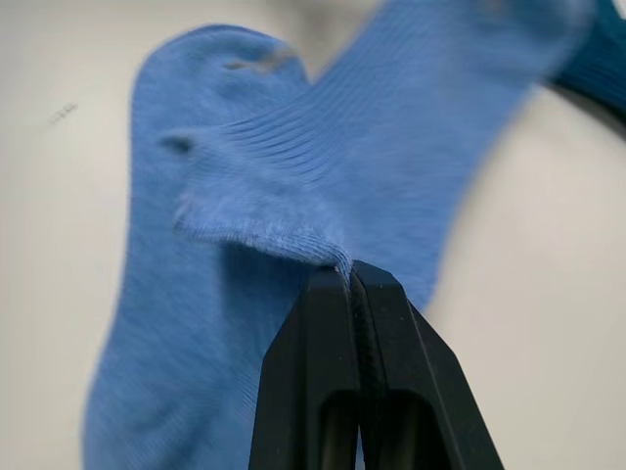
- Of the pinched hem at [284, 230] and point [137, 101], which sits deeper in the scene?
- Point [137, 101].
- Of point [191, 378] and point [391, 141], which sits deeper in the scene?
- Point [391, 141].
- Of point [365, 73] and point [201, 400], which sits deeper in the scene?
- Point [365, 73].
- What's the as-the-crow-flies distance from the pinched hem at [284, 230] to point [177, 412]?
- Roughly 6.1 cm.
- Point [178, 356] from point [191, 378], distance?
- Roughly 0.8 cm.
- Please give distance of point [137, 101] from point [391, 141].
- Roughly 10.7 cm.
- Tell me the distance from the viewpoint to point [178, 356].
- Roughly 11.7 cm.
